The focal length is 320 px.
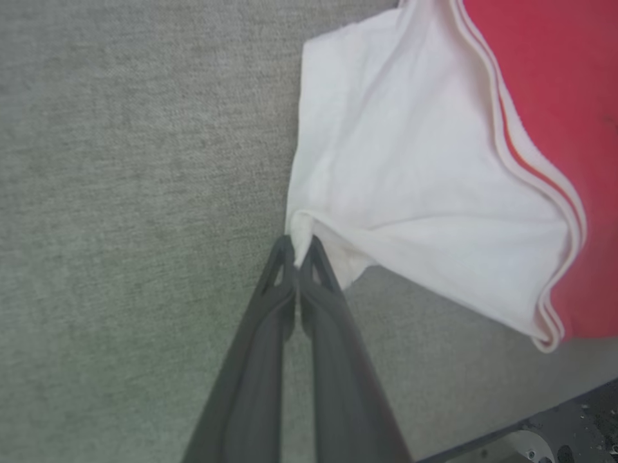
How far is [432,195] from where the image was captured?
121 millimetres

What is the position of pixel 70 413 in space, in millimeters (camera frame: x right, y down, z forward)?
(-78, 60, 101)

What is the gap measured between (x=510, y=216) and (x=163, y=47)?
147 mm

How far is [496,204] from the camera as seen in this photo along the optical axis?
0.125 metres

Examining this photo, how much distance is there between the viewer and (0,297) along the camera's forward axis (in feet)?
0.315

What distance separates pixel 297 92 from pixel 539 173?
10.6 cm

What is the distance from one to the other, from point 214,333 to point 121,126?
7.7 cm

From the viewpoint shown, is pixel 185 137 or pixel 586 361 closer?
pixel 185 137

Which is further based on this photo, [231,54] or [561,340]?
[561,340]

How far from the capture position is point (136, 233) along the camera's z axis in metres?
0.104

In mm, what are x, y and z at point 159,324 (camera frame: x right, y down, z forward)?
(-50, 31, 106)

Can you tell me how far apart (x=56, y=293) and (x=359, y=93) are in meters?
0.124

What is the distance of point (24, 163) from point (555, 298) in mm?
208

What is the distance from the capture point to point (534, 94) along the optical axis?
5.14 inches

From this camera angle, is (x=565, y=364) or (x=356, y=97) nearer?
(x=356, y=97)

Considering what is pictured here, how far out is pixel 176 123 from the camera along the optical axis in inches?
4.17

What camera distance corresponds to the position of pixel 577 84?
13.6 centimetres

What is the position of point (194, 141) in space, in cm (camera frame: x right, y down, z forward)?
(-3.9, -3.1, 10.7)

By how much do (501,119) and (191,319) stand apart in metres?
0.144

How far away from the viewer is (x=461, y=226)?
4.84 inches

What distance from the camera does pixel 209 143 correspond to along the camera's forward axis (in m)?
0.108
